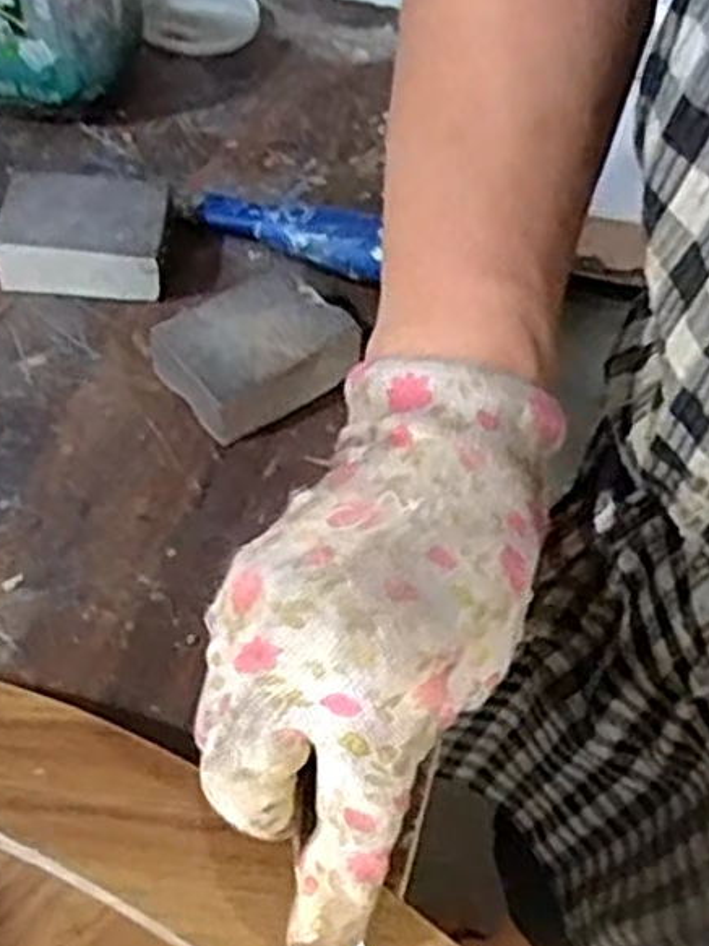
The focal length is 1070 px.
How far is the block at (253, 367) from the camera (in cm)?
42.5
